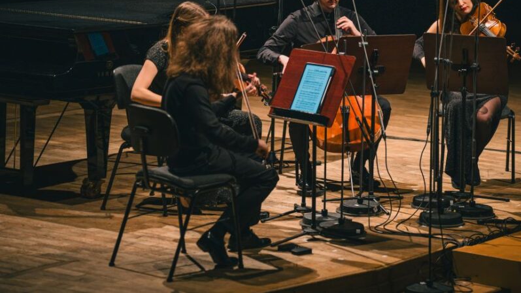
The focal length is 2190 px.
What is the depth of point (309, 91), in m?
9.320
